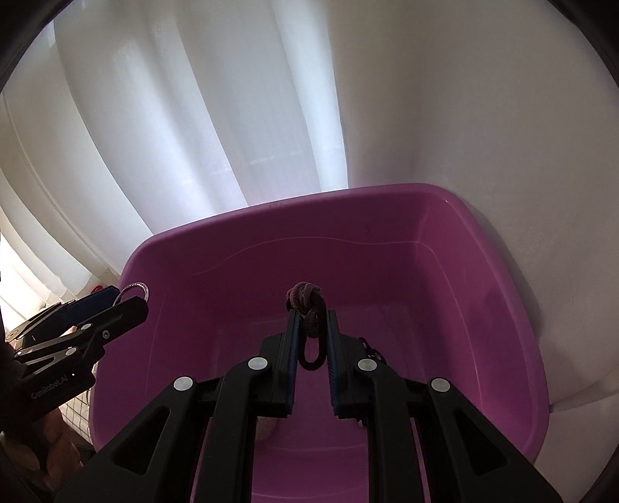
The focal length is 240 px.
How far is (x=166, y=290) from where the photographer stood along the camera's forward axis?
0.867 ft

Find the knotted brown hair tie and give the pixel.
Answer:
(306, 300)

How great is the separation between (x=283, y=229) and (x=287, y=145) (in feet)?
0.298

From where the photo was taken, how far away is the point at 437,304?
0.234m

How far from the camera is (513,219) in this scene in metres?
0.131

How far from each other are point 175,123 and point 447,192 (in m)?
0.311

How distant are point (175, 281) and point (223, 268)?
2.86 inches

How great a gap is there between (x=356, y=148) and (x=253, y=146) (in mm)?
111

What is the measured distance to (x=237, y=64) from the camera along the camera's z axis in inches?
6.07

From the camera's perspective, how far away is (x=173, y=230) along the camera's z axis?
0.243 m

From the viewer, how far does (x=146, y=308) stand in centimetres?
13.6

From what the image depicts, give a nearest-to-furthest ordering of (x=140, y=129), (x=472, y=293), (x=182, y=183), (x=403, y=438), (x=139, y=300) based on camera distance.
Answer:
(x=403, y=438) → (x=139, y=300) → (x=472, y=293) → (x=140, y=129) → (x=182, y=183)

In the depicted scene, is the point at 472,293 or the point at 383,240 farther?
the point at 383,240

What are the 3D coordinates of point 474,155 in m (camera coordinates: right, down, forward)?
(0.131, -0.087, 0.144)

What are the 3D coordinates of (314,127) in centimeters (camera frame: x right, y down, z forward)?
(0.3, -13.3, 20.7)

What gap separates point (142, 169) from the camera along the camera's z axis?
24.7cm

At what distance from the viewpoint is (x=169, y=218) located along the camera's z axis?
12.31 inches

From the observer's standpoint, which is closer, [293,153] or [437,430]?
[437,430]
